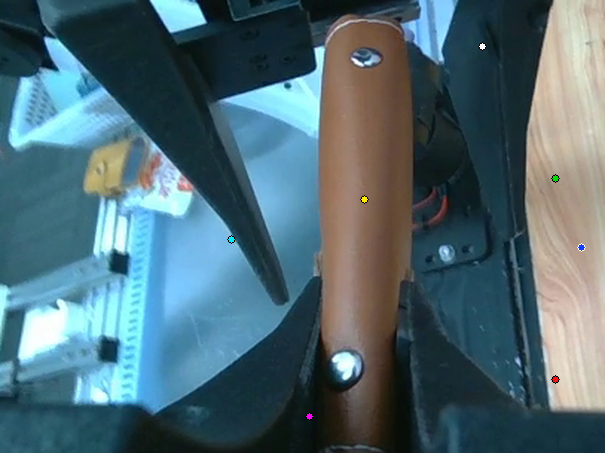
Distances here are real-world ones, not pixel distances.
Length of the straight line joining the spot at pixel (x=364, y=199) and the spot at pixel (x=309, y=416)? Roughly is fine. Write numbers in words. Six centimetres
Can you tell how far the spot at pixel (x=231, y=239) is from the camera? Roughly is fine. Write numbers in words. Seventy-three centimetres
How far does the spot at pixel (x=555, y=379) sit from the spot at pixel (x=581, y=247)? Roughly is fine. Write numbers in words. Ten centimetres
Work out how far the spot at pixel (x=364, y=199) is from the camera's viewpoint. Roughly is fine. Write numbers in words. Twelve centimetres
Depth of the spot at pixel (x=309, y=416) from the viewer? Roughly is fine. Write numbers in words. Seven centimetres
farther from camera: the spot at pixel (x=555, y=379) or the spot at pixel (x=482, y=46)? The spot at pixel (x=555, y=379)
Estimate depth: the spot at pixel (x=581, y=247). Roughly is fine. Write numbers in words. Forty-five centimetres
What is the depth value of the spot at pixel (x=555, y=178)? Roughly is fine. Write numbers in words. Forty-eight centimetres
